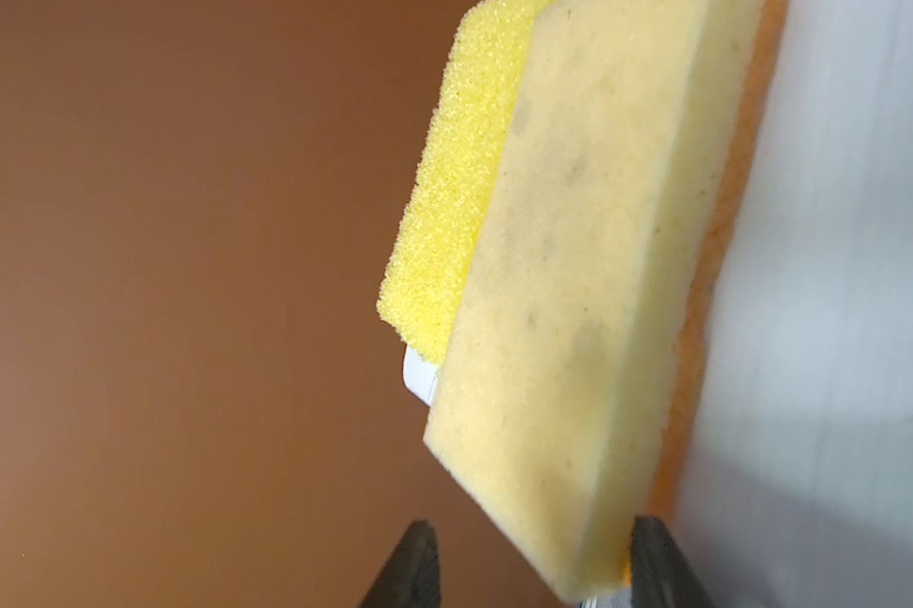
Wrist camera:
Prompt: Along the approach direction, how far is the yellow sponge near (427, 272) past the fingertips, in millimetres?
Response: approximately 102 mm

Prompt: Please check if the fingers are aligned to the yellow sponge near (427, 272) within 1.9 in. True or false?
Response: true

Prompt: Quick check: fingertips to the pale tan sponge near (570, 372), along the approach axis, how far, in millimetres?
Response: approximately 25 mm

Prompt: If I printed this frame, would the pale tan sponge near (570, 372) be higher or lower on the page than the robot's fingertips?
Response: higher

